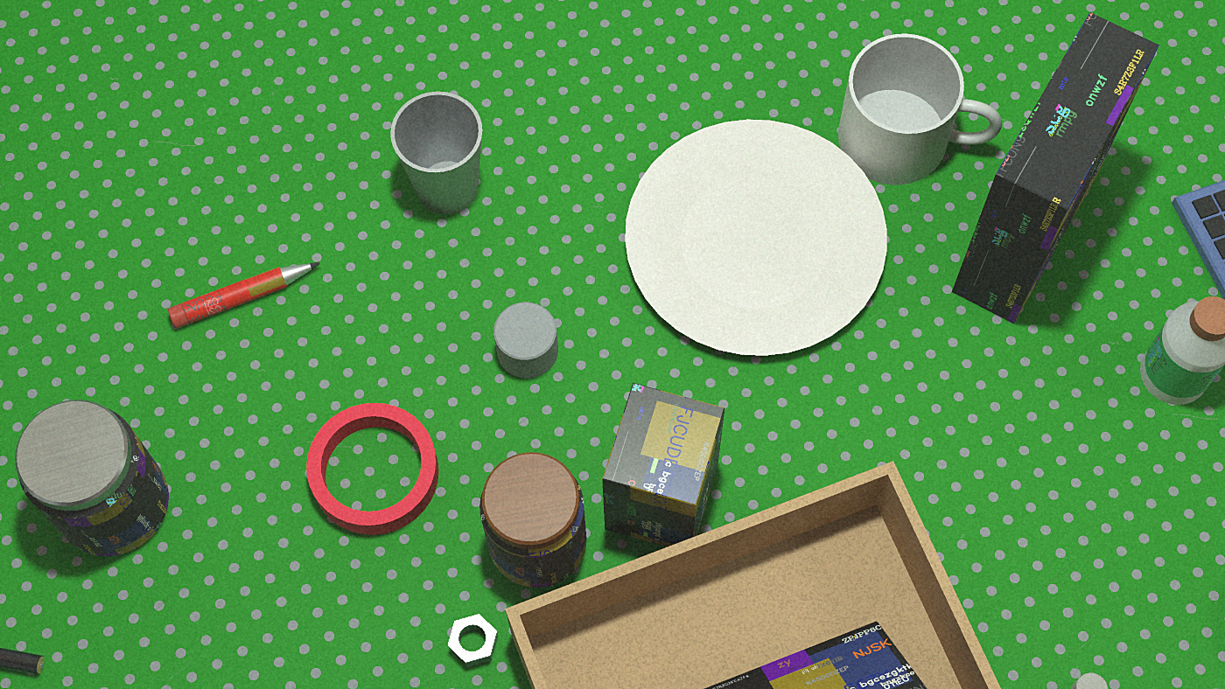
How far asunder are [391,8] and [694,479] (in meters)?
0.538

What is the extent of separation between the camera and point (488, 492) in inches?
52.98

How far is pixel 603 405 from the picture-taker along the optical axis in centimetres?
148.7

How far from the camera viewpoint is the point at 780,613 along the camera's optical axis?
1420 millimetres

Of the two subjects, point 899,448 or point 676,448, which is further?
point 899,448

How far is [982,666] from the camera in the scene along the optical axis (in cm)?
133.0

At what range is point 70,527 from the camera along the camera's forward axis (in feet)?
4.509

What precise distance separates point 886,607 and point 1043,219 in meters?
0.308

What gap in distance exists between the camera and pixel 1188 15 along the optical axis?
5.300 ft

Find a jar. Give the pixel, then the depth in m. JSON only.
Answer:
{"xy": [534, 519], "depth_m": 1.338}

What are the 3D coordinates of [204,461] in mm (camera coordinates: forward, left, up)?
(1474, 314, -90)

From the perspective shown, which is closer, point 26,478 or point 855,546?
point 26,478

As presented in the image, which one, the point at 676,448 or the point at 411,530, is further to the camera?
the point at 411,530

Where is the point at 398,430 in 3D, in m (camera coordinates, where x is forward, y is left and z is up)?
(1.478, 0.165, -0.067)

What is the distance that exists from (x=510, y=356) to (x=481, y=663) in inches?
9.15

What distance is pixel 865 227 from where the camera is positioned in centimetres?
152.8

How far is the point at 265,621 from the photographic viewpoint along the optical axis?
1.425 m

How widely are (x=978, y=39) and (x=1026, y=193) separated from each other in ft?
1.034
